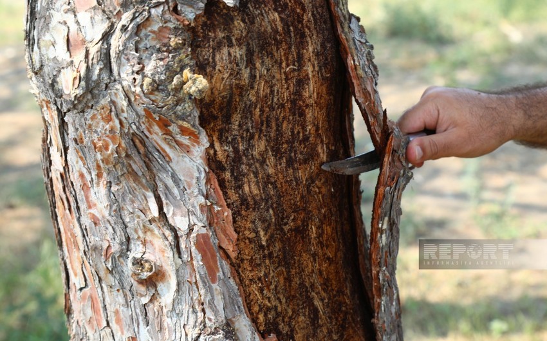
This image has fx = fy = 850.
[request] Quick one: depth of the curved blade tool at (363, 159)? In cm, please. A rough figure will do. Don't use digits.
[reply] Seventy-seven centimetres
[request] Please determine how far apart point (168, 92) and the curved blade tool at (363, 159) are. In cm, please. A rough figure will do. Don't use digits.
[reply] Twenty centimetres
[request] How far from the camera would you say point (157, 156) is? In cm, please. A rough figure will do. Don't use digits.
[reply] Seventy centimetres
